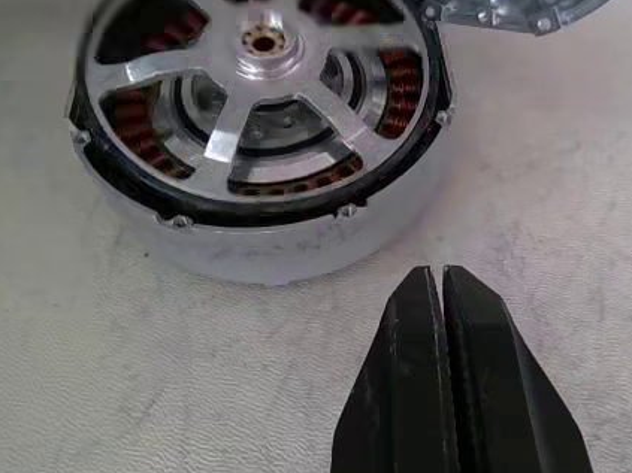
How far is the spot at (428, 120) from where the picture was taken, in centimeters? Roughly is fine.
About 11cm
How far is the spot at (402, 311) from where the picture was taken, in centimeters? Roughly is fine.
About 8cm
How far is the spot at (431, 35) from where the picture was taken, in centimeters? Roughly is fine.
About 12cm
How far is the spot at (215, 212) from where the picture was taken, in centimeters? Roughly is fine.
About 10cm
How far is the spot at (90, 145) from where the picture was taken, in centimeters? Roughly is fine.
About 11cm
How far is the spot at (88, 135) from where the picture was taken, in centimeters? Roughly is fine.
About 11cm
